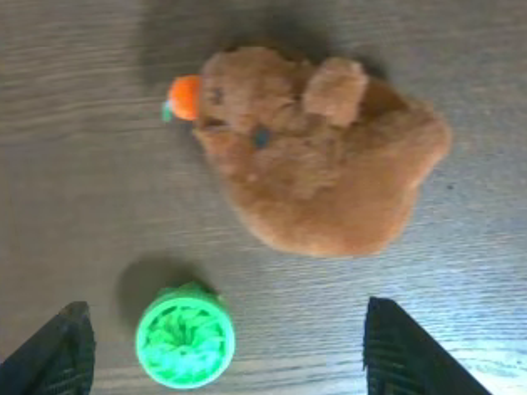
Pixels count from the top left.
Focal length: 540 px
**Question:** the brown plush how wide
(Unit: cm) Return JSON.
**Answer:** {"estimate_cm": 10}

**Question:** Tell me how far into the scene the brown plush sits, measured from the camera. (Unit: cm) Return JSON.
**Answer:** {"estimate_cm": 22}

